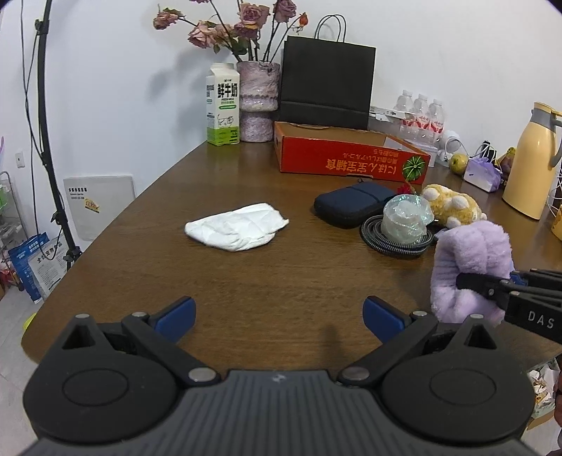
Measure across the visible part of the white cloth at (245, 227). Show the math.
True span ≈ 10.8 cm
Edge pixels: (197, 241), (284, 217)
Span in pixels = sqrt((284 - 197)^2 + (241 - 217)^2) = 90 px
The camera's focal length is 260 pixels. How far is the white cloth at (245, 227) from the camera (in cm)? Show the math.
Depth = focal length * true span / span in pixels = 260 * 10.8 / 90 = 31.2 cm
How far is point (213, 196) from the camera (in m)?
0.39
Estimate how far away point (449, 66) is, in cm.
64.4
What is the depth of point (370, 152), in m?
0.48
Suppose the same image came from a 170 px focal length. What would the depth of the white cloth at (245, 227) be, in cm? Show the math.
Depth = focal length * true span / span in pixels = 170 * 10.8 / 90 = 20.4 cm
